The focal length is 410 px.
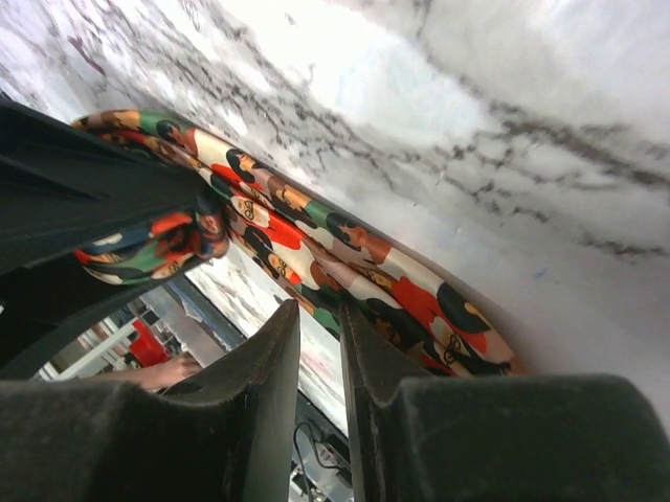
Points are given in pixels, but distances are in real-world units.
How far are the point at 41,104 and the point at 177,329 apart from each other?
510mm

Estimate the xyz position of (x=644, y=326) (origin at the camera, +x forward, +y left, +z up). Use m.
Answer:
(0.074, -0.056, -0.013)

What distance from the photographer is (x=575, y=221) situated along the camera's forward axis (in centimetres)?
7.1

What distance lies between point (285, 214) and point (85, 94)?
6.72 inches

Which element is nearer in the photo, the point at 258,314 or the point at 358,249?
the point at 358,249

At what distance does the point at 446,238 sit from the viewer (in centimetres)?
9.7

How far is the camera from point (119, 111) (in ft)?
0.546

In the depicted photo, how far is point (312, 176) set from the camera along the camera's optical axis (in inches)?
4.69

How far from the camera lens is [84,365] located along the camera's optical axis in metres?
1.894

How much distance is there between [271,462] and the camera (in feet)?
0.287

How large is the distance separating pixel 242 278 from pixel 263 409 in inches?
6.68

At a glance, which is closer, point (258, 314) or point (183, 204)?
point (183, 204)

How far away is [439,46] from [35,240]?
136mm

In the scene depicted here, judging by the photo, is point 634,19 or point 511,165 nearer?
point 634,19

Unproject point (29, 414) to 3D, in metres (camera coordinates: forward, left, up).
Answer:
(0.033, 0.025, -0.013)

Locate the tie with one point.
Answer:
[345,251]

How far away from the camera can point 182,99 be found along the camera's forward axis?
146 mm

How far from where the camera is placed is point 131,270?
173 mm
